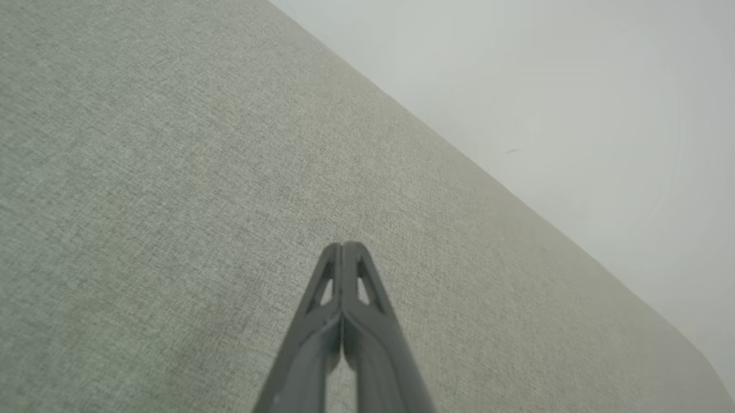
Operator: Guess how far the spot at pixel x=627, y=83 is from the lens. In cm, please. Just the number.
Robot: 57.5
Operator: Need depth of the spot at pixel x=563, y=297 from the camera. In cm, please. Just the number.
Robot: 35.5
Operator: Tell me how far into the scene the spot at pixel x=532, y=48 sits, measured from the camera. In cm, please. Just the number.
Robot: 56.5
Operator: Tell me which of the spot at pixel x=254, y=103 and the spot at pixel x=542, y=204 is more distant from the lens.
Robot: spot at pixel x=542, y=204
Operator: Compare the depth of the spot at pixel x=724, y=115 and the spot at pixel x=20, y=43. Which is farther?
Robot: spot at pixel x=724, y=115
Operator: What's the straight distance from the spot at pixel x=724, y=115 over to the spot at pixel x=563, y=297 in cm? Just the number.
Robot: 45.3
